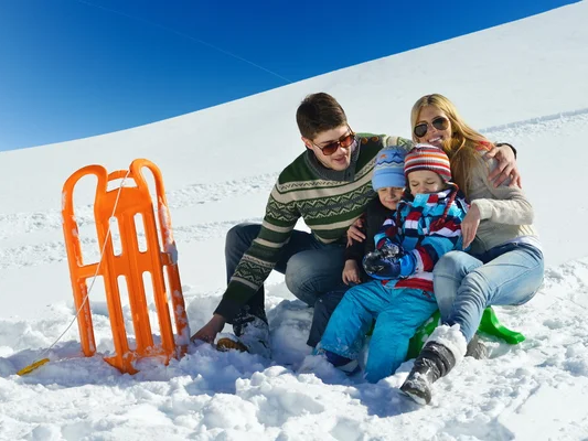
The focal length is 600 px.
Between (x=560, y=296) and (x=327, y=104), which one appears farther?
(x=560, y=296)

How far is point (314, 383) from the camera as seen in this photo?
217 cm

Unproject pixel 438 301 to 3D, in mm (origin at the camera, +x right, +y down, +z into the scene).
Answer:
(584, 328, 2427)

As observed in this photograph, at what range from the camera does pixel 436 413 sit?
6.29ft

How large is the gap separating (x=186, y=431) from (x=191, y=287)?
2.60 metres

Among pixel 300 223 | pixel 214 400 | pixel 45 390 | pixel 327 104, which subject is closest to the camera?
pixel 214 400

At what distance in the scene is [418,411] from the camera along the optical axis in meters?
1.94

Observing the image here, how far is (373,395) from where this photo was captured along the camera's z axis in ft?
6.82

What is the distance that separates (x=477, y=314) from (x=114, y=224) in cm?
592

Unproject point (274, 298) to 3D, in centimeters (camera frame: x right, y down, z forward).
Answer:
(-13, 50, 385)

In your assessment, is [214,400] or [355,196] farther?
[355,196]

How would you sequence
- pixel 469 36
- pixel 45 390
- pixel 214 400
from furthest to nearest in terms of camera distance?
pixel 469 36 > pixel 45 390 > pixel 214 400

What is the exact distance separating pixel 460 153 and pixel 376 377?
1.13 metres

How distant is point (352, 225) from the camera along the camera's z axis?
2.92 meters

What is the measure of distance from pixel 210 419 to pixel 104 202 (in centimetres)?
126

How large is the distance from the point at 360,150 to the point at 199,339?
4.02 ft

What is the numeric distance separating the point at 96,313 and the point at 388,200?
2.05 metres

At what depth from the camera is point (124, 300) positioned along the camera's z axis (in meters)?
4.10

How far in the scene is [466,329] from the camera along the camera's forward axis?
2.20 meters

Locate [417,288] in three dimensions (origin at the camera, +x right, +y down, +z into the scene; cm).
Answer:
(52, 29, 254)

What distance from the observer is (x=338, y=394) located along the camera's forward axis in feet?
6.73

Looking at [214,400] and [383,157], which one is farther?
[383,157]

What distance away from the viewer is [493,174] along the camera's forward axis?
2698mm
